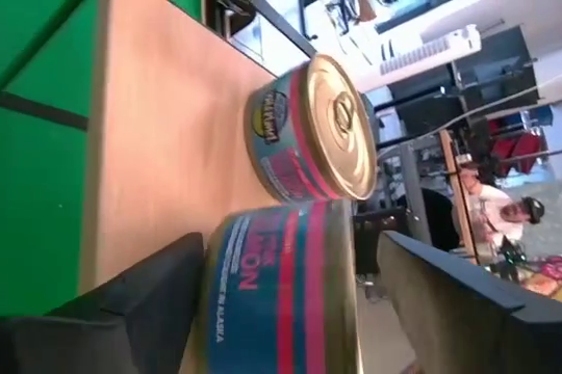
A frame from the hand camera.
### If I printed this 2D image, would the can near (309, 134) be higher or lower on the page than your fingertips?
higher

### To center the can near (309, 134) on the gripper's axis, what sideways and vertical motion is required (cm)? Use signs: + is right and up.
+1.1, +2.2

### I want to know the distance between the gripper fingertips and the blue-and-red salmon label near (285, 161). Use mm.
73

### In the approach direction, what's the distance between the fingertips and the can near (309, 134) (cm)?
6.8

